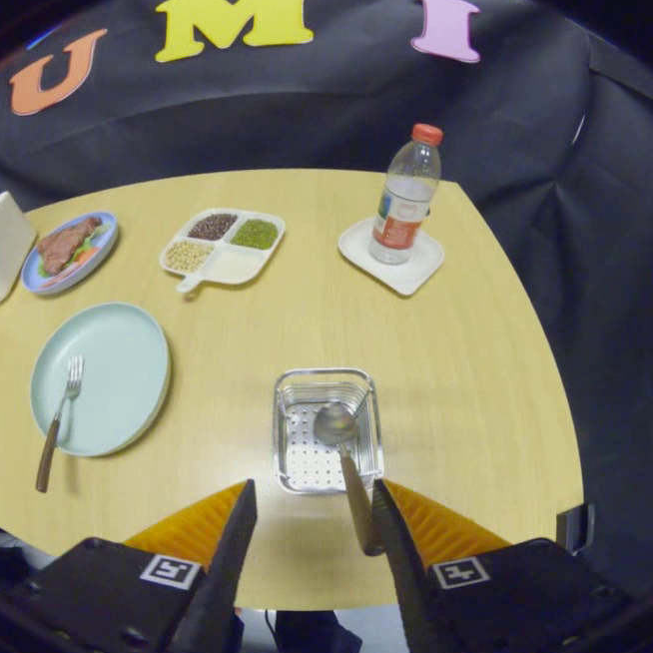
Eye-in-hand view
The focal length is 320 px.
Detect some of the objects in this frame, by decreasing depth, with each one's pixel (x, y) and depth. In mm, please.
white divided tray: [226, 263], 410 mm
light blue plate: [125, 351], 333 mm
plastic bottle: [413, 174], 292 mm
metal basket: [304, 464], 277 mm
bread slice: [438, 533], 88 mm
bread slice: [193, 532], 85 mm

